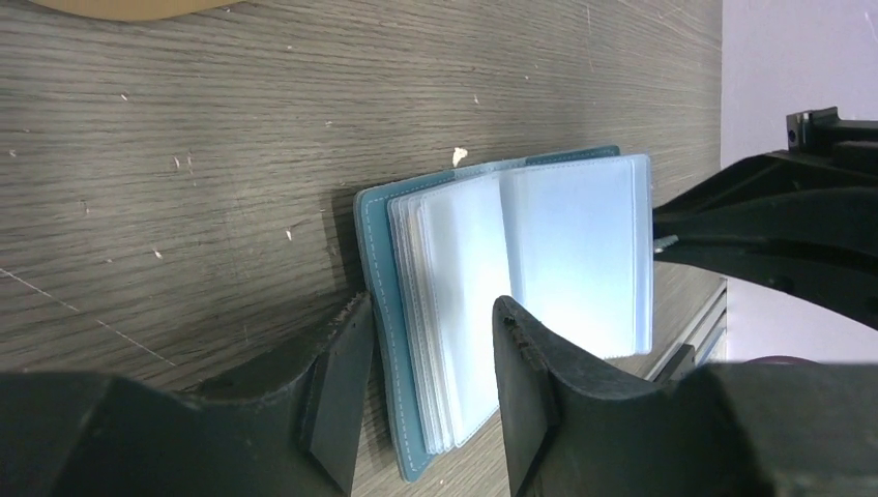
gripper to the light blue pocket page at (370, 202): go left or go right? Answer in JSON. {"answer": "left"}
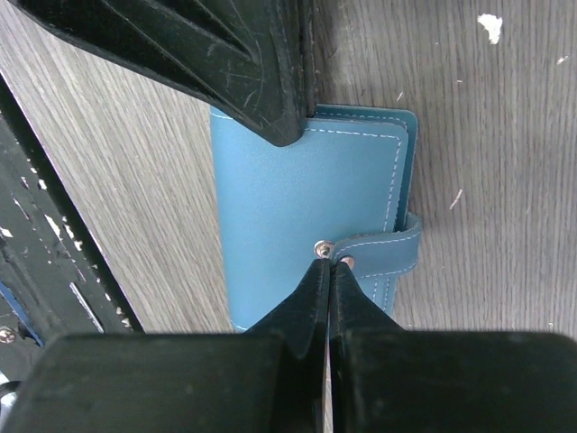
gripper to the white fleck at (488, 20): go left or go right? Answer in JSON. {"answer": "right"}
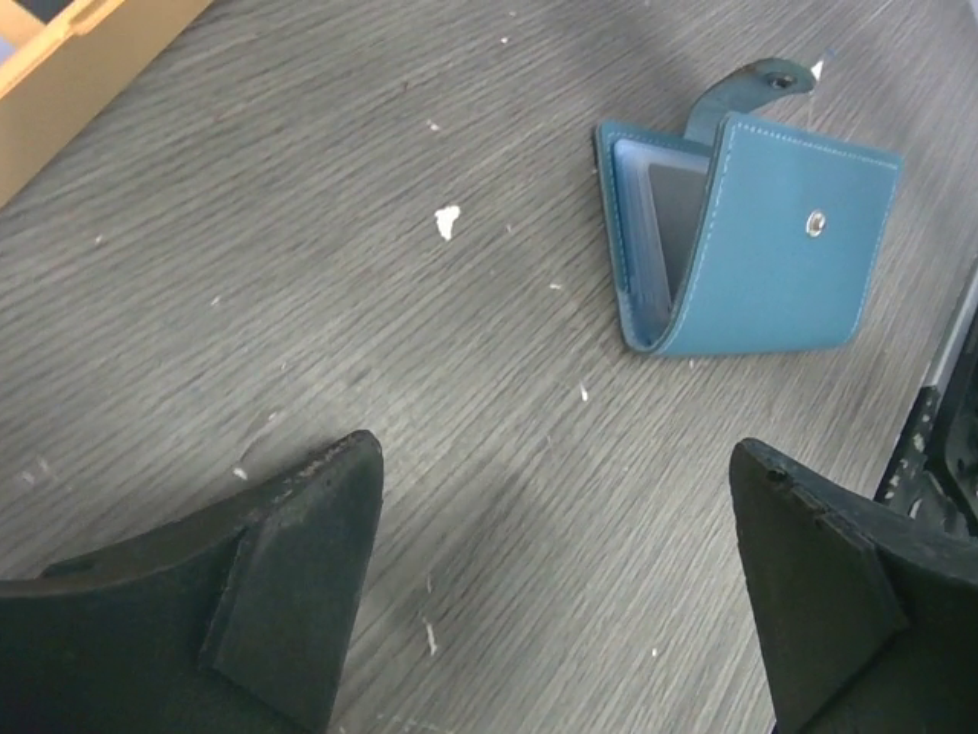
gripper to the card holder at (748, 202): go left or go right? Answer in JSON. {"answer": "right"}
